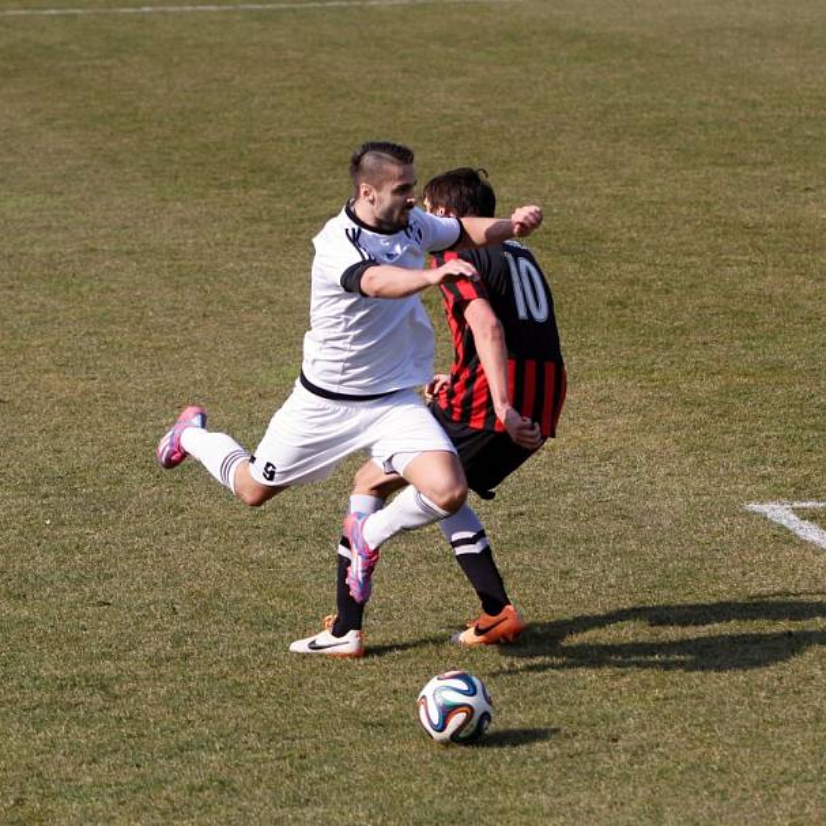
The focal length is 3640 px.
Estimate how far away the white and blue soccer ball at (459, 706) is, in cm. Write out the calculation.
Opposite edges: (416, 707), (492, 707)
Physical size ≈ 28.0 cm
Size in the image = 492 - 416 = 76 px
Depth = focal length × physical size / size in the image = 3640 × 28.0 / 76 = 1341.1 cm
